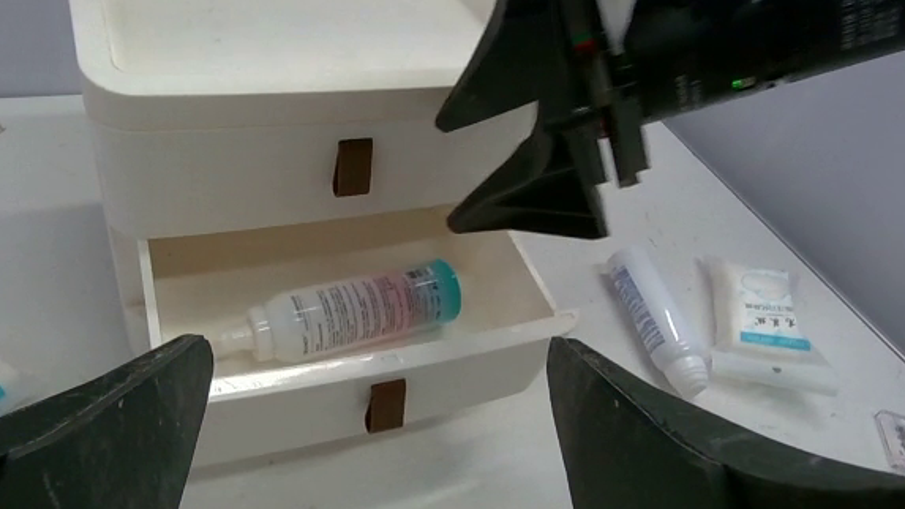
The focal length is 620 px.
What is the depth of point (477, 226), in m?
0.311
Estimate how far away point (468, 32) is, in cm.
40.6
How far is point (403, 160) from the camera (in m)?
0.376
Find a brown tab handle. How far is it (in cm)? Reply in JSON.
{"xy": [356, 165], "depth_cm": 35.7}
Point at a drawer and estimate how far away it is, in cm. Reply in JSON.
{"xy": [474, 370], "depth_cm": 37.2}
